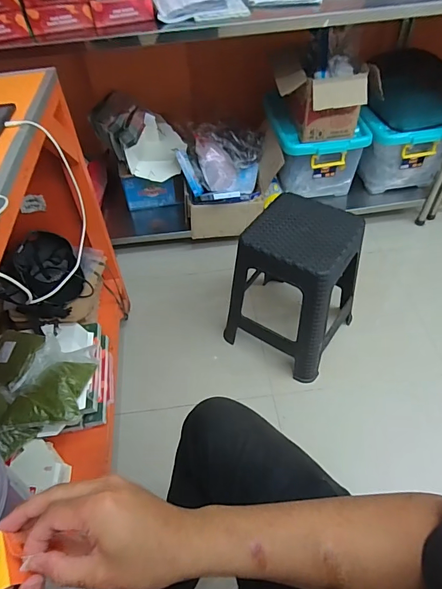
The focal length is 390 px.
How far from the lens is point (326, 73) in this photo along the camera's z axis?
1.377 m

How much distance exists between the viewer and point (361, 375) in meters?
1.298

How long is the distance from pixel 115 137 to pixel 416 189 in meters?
1.269

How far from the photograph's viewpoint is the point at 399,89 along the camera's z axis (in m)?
1.900

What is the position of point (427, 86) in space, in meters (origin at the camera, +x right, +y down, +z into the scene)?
(0.958, -0.969, 1.845)

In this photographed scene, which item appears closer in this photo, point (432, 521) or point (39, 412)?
point (432, 521)

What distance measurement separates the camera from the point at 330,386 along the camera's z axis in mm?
1273

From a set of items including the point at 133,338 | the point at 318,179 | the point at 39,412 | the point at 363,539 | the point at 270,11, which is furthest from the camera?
the point at 318,179

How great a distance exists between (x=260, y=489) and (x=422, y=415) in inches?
33.38

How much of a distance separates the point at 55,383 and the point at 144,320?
0.718 m

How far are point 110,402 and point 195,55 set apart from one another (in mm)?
1497

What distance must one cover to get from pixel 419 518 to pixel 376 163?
1.547m

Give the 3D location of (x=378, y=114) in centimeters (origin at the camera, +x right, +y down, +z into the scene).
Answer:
(60.1, -68.6, 150.7)

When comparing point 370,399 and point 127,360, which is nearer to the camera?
point 370,399

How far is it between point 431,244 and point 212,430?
1576mm

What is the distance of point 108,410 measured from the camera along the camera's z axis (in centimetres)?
103.3

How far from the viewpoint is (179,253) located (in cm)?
176.9

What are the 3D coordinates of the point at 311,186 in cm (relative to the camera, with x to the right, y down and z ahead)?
(36.9, -44.1, 160.8)

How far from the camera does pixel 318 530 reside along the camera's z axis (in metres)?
0.310

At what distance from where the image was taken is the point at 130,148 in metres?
1.511

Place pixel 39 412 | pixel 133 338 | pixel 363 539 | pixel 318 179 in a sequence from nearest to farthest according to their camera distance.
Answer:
pixel 363 539, pixel 39 412, pixel 133 338, pixel 318 179

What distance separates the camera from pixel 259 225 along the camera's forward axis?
43.25 inches

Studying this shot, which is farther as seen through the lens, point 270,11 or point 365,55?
point 365,55
